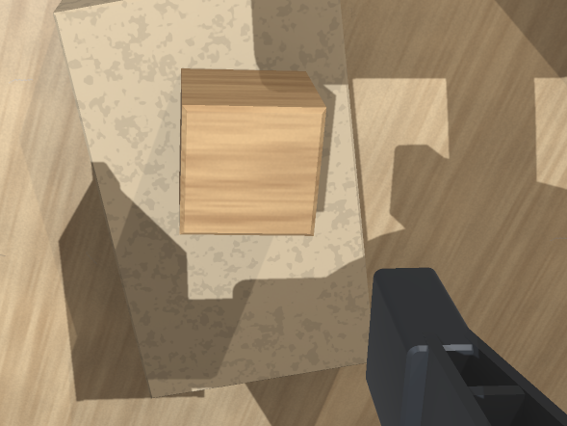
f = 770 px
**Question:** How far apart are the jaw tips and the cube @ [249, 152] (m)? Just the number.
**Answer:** 0.086

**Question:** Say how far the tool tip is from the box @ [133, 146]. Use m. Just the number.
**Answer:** 0.120

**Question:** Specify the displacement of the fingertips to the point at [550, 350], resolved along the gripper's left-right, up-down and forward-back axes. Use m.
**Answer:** 0.144 to the right, 0.108 down, 0.151 forward

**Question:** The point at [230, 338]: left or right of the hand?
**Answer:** right

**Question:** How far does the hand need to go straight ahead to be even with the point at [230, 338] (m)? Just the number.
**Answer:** 0.122

